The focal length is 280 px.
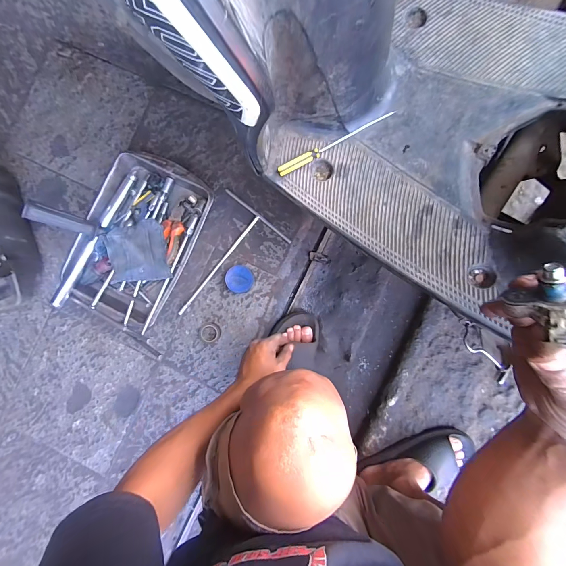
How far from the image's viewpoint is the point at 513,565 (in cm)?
26.3

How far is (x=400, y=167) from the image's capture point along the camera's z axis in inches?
15.91

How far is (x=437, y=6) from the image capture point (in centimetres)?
40.5

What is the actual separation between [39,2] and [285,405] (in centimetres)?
109.4

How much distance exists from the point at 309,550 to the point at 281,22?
0.457 metres

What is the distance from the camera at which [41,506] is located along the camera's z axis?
64.7 cm

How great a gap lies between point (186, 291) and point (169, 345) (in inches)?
5.21

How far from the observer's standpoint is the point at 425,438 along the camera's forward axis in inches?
24.78

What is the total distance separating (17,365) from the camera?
26.20 inches

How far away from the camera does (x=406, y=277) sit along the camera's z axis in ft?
1.289

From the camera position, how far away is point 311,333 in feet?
2.132

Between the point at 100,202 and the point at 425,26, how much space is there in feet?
2.253

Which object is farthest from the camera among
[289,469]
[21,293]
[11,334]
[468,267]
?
[11,334]

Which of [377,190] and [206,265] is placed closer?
[377,190]

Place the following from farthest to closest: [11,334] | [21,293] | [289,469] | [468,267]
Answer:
1. [11,334]
2. [21,293]
3. [468,267]
4. [289,469]

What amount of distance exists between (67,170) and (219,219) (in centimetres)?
39.3

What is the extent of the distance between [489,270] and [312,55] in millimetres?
333

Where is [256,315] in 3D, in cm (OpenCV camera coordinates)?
(-6.2, 7.5, 63.9)

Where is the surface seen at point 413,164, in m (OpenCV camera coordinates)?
(0.188, -0.171, 0.402)

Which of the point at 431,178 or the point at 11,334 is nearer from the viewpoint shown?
the point at 431,178

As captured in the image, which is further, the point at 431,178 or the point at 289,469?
the point at 431,178

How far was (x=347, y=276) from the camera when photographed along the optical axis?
0.663m

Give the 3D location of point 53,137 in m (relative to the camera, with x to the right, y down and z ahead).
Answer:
(-0.560, -0.356, 0.678)
